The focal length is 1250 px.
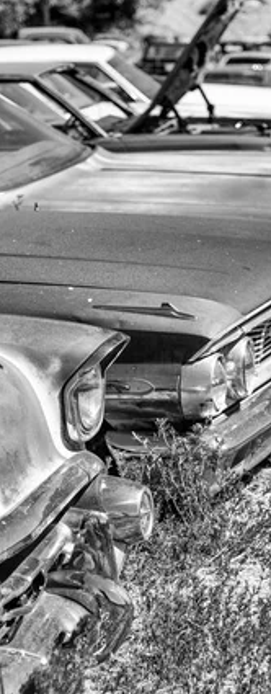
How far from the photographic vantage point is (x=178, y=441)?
160 inches

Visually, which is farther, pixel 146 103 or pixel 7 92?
pixel 146 103

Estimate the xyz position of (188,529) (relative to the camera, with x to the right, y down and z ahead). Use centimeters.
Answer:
(17, 60, 408)

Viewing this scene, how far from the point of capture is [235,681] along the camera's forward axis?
10.6ft

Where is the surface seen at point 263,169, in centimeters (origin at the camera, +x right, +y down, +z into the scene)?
(70, -98, 691)

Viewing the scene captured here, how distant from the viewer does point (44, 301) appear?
4.22 meters

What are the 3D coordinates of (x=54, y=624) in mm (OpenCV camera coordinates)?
(-190, 652, 2931)

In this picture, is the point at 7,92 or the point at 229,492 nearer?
the point at 229,492

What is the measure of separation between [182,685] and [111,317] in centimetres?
134

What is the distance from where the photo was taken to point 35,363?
347 cm

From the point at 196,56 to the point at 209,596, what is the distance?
6.84m

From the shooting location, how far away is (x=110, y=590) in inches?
123

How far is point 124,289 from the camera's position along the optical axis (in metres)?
4.27

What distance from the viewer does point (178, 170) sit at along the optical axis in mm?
6762

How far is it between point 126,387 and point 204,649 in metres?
1.06

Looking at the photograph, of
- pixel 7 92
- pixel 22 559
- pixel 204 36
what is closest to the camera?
pixel 22 559

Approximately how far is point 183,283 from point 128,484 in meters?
1.12

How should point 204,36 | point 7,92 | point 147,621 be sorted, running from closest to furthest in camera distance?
point 147,621 < point 7,92 < point 204,36

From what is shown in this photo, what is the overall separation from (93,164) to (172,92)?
3209 mm

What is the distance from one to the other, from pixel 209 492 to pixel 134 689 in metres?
1.05

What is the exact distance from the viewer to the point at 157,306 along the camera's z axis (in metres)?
4.14

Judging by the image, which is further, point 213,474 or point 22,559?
point 213,474

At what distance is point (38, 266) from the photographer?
455 centimetres
